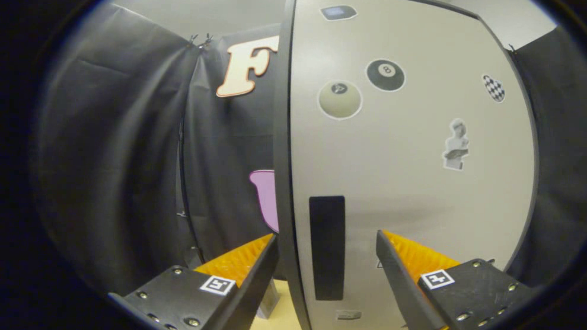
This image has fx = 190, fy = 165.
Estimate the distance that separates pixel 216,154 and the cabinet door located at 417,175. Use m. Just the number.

0.580

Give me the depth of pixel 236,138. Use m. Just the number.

0.589

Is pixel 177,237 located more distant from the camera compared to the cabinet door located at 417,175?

yes

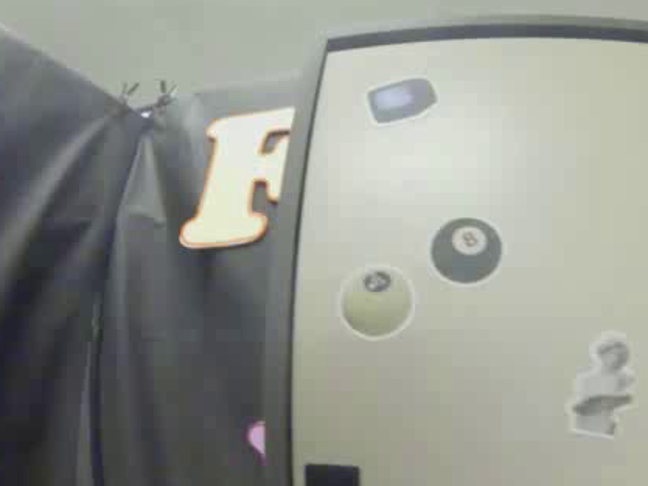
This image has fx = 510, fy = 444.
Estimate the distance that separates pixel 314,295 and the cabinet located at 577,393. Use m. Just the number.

0.141

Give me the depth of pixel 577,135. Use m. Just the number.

0.253

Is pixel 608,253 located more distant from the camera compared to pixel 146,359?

no

